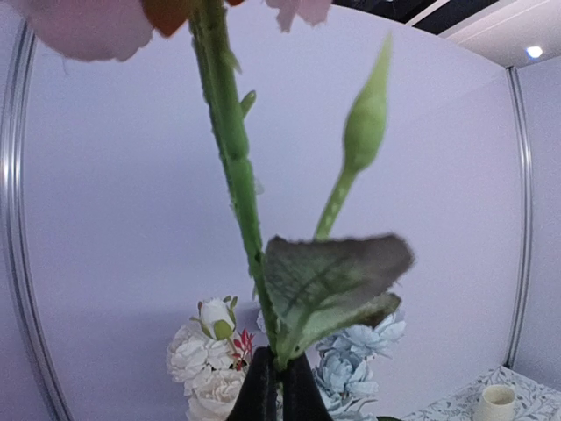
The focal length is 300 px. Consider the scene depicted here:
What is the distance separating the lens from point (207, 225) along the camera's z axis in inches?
17.88

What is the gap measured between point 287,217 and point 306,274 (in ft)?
1.39

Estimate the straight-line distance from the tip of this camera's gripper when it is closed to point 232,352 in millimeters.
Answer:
146

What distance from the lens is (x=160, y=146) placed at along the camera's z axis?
431 millimetres

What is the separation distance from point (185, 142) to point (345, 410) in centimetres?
41.5

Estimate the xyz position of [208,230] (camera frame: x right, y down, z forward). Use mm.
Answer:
(-108, 36, 455)

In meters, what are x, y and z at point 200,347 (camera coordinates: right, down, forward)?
(-0.061, 0.112, 0.214)

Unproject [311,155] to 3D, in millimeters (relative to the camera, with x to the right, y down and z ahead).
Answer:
(57, -87, 500)

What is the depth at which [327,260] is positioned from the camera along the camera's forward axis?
6.4 centimetres

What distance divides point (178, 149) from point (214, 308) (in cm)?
30.9

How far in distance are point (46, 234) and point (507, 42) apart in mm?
1279

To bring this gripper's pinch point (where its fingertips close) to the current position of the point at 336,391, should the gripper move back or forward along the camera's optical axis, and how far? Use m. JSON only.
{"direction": "forward", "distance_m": 0.145}

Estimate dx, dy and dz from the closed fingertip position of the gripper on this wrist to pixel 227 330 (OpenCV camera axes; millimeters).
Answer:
(-36, 36, 105)

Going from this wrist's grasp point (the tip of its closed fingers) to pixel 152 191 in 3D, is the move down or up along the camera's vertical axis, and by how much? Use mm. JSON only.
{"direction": "up", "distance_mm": 75}

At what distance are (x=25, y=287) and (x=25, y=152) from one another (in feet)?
0.72

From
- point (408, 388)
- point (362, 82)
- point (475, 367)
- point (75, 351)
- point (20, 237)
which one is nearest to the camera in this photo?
point (20, 237)

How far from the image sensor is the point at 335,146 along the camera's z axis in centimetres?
51.2

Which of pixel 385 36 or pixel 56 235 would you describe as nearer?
pixel 56 235

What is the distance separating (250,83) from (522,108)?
807 mm

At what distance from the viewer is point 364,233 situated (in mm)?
532

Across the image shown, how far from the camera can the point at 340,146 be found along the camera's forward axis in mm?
515

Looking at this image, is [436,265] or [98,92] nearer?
[98,92]

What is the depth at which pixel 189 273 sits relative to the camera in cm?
44.7

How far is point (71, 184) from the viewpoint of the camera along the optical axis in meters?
0.39

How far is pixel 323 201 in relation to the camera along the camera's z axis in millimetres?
508

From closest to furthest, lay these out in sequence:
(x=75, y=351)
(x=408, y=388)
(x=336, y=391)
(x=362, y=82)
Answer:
(x=336, y=391)
(x=75, y=351)
(x=362, y=82)
(x=408, y=388)

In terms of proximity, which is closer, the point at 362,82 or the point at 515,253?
the point at 362,82
